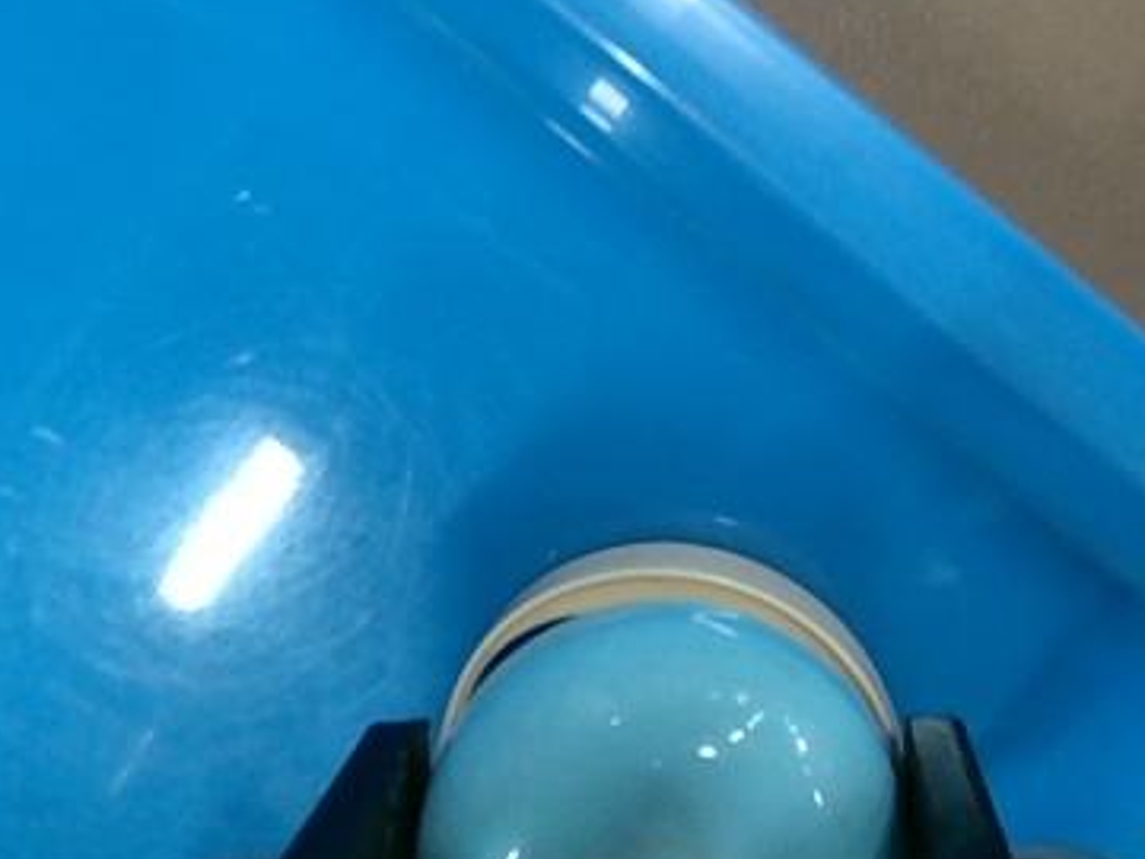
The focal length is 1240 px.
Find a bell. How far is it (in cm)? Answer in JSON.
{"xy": [640, 746], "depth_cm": 12.7}
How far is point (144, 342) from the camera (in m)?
0.165
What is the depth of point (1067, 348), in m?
0.134
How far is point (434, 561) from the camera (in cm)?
16.8
